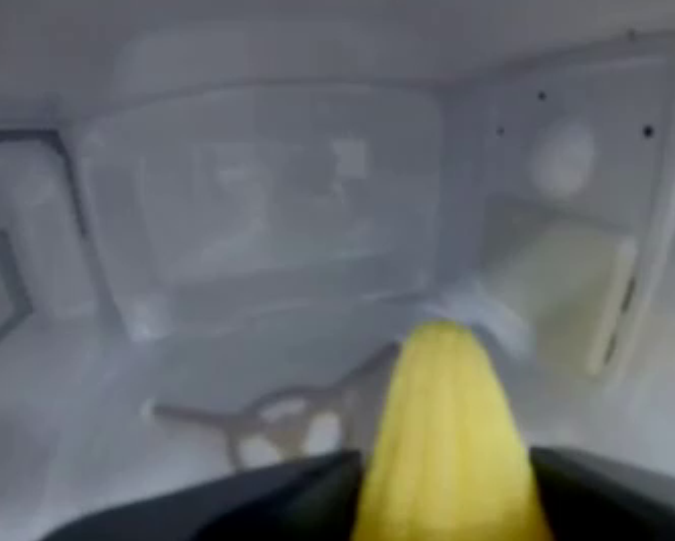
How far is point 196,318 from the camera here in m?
0.263

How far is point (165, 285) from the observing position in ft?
0.832

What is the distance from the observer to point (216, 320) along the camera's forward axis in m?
0.264

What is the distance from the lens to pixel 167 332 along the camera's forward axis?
0.854 ft

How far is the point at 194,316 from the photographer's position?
0.859 ft

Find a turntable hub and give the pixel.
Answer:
(275, 428)

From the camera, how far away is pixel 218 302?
0.262m
